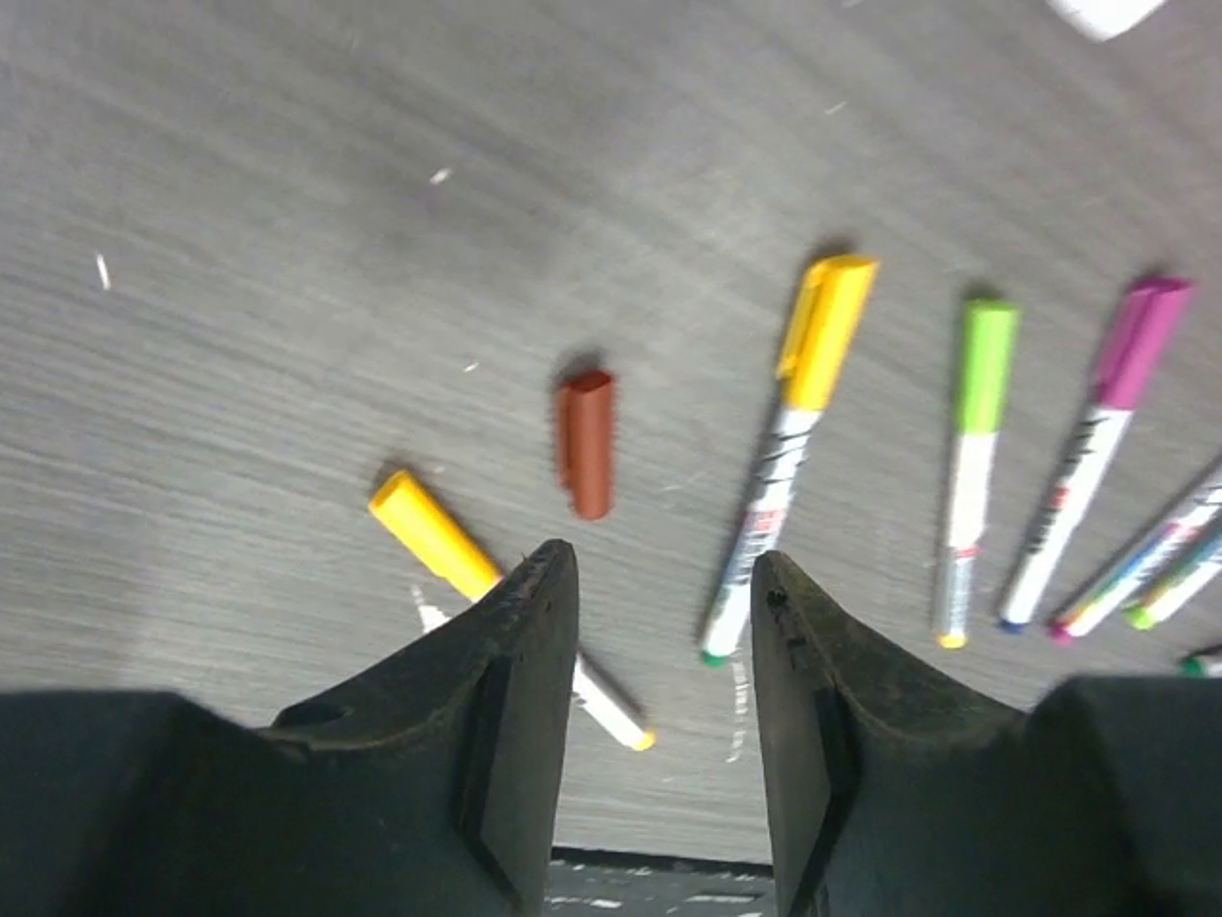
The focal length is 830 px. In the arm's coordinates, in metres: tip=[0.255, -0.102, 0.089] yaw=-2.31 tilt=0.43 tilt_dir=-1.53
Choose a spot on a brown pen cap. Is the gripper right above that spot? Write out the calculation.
Brown pen cap: at (587, 390)
Spot straight below the gripper: (581, 400)
Error right in the image ≈ 0.002 m
Error up in the image ≈ 0.002 m
Image right, in the arm's axes = (cos(yaw), sin(yaw)) = (cos(-2.31), sin(-2.31)) = (-0.674, -0.739)
Image up, in the arm's axes = (-sin(yaw), cos(yaw)) = (0.739, -0.674)
Move = error right · image right + error up · image up = 0.002 · (-0.674, -0.739) + 0.002 · (0.739, -0.674) = (0.000, -0.003) m
Goal = tip + move = (0.255, -0.102) + (0.000, -0.003) = (0.255, -0.105) m
Distance to move = √(0.000² + (-0.003)²) = 0.003 m
Lined up (within 0.02 m)? 0.003 < 0.02, so yes
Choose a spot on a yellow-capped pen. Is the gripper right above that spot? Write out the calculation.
Yellow-capped pen: at (839, 277)
Spot straight below the gripper: (581, 400)
Error right in the image ≈ 0.065 m
Error up in the image ≈ 0.025 m
Image right, in the arm's axes = (cos(yaw), sin(yaw)) = (cos(-2.31), sin(-2.31)) = (-0.674, -0.739)
Image up, in the arm's axes = (-sin(yaw), cos(yaw)) = (0.739, -0.674)
Move = error right · image right + error up · image up = 0.065 · (-0.674, -0.739) + 0.025 · (0.739, -0.674) = (-0.025, -0.065) m
Goal = tip + move = (0.255, -0.102) + (-0.025, -0.065) = (0.230, -0.167) m
Distance to move = √((-0.025)² + (-0.065)²) = 0.070 m
Lined up (within 0.02 m)? 0.070 ≥ 0.02, so no
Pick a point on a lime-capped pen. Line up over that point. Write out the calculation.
Lime-capped pen: at (991, 316)
Spot straight below the gripper: (581, 400)
Error right in the image ≈ 0.112 m
Error up in the image ≈ 0.010 m
Image right, in the arm's axes = (cos(yaw), sin(yaw)) = (cos(-2.31), sin(-2.31)) = (-0.674, -0.739)
Image up, in the arm's axes = (-sin(yaw), cos(yaw)) = (0.739, -0.674)
Move = error right · image right + error up · image up = 0.112 · (-0.674, -0.739) + 0.010 · (0.739, -0.674) = (-0.068, -0.090) m
Goal = tip + move = (0.255, -0.102) + (-0.068, -0.090) = (0.187, -0.192) m
Distance to move = √((-0.068)² + (-0.090)²) = 0.113 m
Lined up already (within 0.02 m)? 0.113 ≥ 0.02, so no
